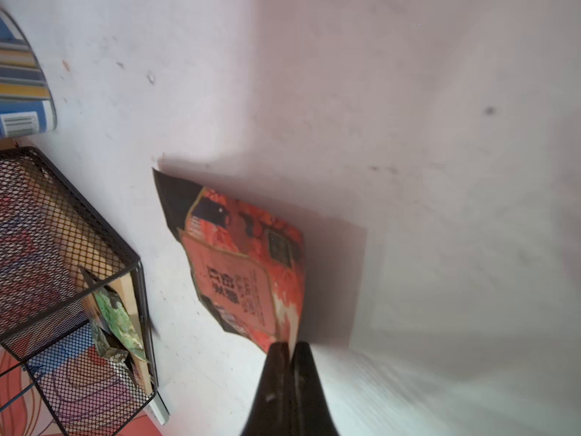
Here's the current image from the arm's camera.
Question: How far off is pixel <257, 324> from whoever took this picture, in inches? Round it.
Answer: Pixel <257, 324> sits about 4 in away.

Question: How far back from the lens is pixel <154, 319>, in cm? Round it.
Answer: 23 cm or so.

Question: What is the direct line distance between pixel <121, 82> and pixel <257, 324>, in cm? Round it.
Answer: About 11 cm, straight-line.

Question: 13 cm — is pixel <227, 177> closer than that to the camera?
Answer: yes

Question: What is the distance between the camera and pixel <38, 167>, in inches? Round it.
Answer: It's about 8 in away.

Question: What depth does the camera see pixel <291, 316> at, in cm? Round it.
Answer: That's 8 cm.

